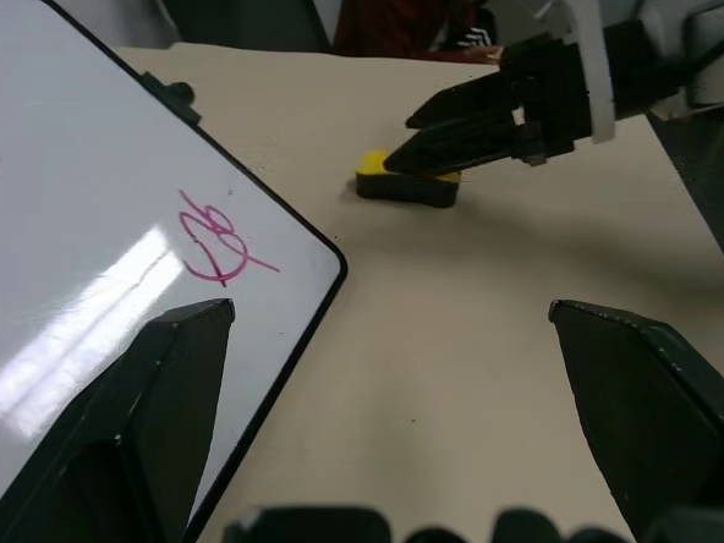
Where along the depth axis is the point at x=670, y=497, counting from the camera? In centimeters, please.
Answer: 6.7
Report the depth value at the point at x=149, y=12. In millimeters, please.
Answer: 839
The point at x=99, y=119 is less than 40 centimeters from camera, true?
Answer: Yes.
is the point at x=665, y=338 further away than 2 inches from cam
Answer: Yes.
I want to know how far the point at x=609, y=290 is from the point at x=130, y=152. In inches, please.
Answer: 9.7
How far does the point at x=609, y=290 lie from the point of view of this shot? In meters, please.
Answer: 0.259
